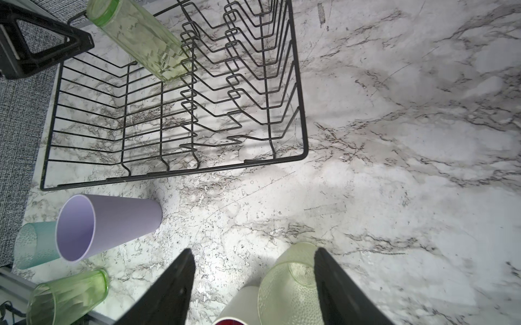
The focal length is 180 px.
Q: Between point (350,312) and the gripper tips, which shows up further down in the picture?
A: Point (350,312)
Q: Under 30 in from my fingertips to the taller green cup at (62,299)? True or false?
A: True
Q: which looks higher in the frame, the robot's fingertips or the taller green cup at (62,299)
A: The robot's fingertips
